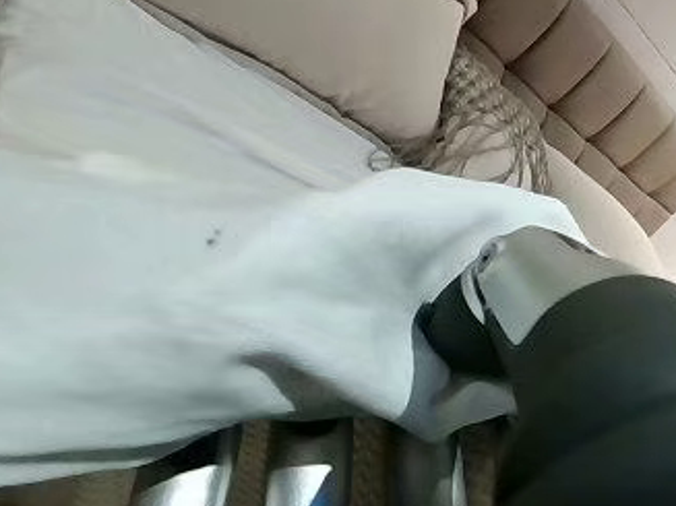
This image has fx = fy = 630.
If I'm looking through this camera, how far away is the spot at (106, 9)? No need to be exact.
724 mm
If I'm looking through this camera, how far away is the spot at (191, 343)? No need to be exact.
76 mm
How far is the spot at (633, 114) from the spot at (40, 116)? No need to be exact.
1577 mm
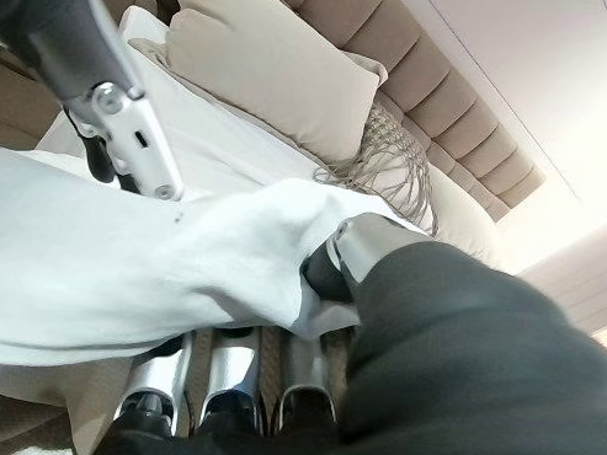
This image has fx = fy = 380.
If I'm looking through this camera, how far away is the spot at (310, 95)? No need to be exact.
978 mm
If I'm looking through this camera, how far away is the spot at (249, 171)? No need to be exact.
721 mm
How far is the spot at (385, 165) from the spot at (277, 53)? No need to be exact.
438 mm
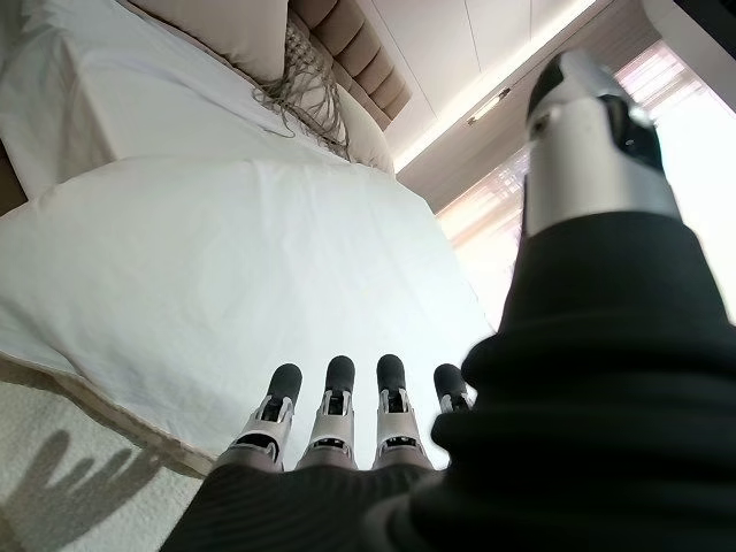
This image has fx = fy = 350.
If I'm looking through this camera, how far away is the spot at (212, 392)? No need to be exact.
324 mm
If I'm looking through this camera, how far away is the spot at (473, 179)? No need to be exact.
3117 mm
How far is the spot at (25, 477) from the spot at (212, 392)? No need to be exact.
151 mm
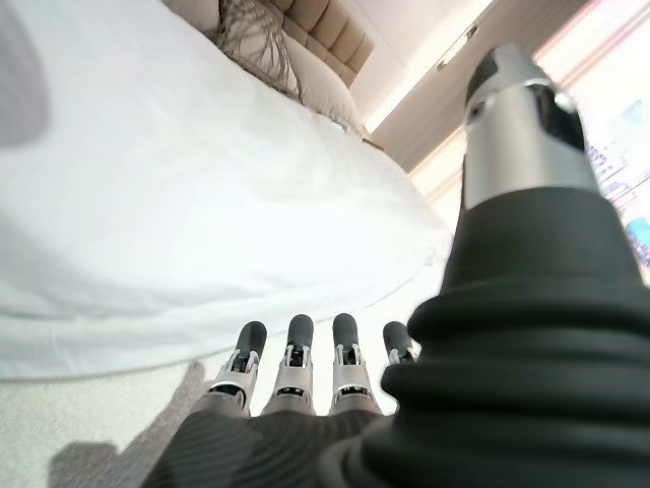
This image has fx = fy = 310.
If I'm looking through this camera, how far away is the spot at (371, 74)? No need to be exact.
2491 mm
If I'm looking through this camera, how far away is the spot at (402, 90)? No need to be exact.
2850 mm
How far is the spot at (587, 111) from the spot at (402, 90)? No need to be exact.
1404 mm
